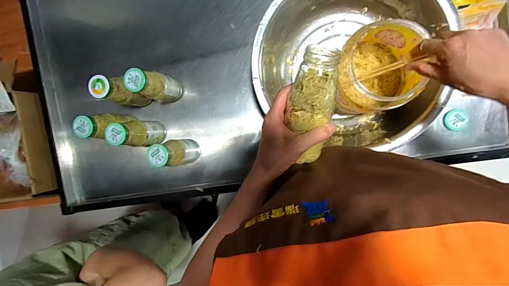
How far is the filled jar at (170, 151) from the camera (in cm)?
60.5
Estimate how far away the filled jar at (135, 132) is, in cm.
61.0
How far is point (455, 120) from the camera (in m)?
0.568
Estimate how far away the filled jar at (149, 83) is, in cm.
59.3
